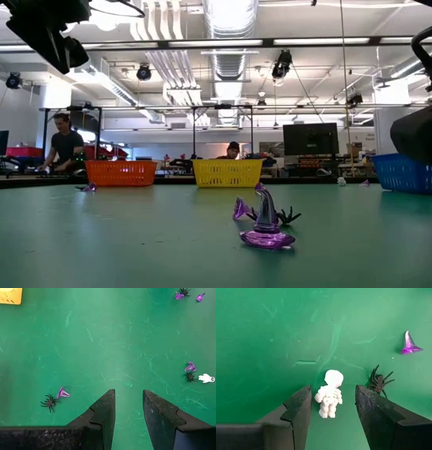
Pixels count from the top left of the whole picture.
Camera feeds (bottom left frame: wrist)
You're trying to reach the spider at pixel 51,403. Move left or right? left
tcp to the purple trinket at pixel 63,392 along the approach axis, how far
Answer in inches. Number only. 5.8
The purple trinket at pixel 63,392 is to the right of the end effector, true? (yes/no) no
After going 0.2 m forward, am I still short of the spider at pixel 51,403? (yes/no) no
